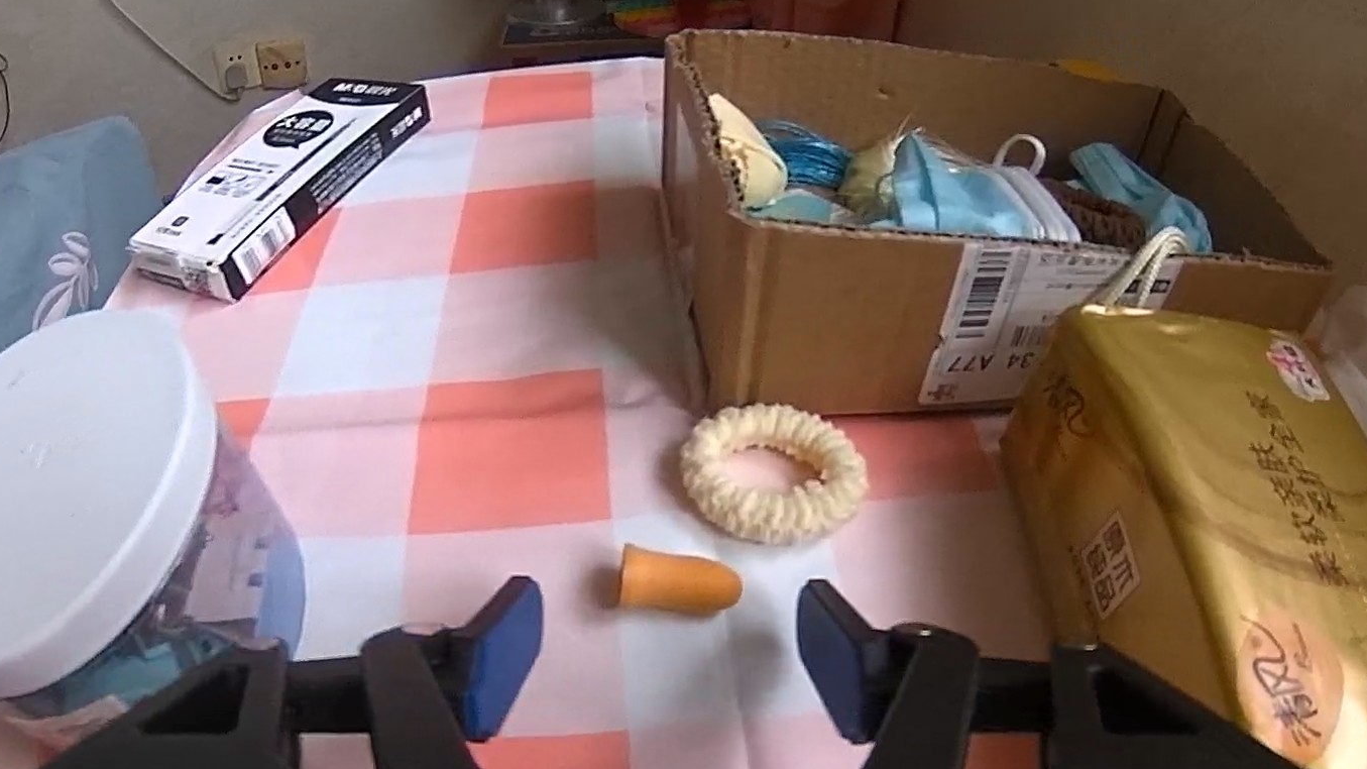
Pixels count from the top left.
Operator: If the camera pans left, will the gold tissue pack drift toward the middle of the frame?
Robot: No
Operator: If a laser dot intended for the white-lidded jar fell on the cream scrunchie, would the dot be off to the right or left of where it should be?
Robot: Right
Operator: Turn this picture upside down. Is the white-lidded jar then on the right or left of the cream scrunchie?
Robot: Right
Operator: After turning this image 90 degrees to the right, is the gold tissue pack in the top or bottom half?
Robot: Bottom
